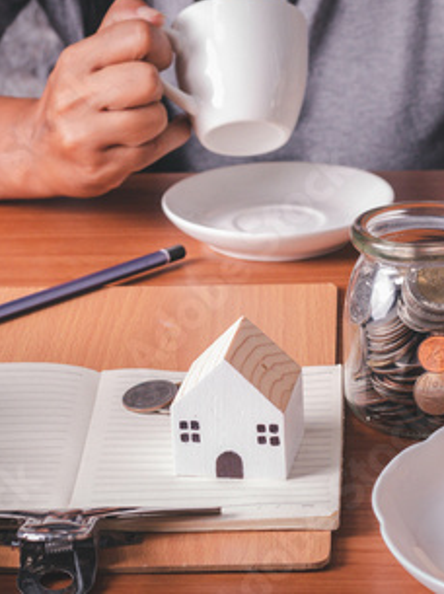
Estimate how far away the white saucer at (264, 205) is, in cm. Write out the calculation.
Edges: (161, 202), (392, 202)
True size: about 22.6 cm
Size in pixels = 392 - 161 = 231 px
Focal length: about 960 px
Depth = focal length * true size / size in pixels = 960 * 22.6 / 231 = 93.9 cm
